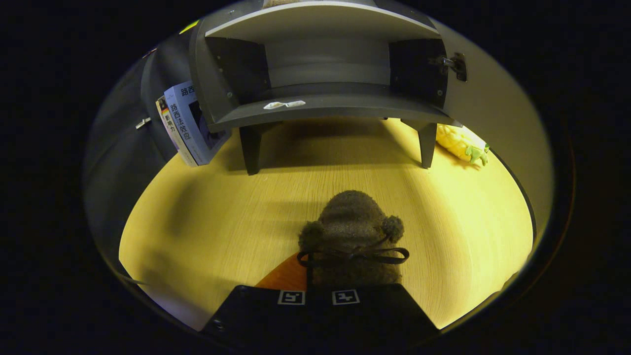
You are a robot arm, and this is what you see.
[INFO] the grey shoe cabinet located at column 325, row 111 depth estimate: 18 centimeters
[INFO] the grey shoe cabinet located at column 325, row 111 / the wooden table located at column 207, row 212 distance: 27 centimeters
[INFO] pixel column 227, row 106 depth from viewpoint: 21 centimeters
[INFO] the wooden table located at column 207, row 212 range from camera: 23 centimeters
[INFO] pixel column 221, row 119 vs pixel column 229, row 176 farther: Pixel column 229, row 176
